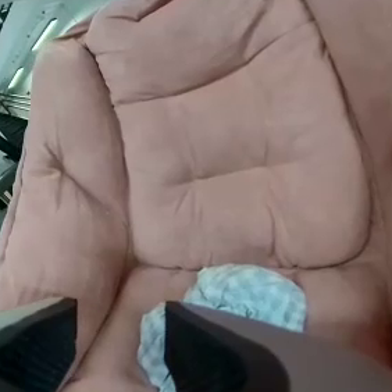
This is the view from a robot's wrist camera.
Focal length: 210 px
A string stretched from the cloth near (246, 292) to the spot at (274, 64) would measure 27.8 cm.
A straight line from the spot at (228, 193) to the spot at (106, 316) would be 26.1 cm long.
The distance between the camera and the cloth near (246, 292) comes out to 21.8 cm.
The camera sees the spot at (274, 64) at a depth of 26.4 cm.
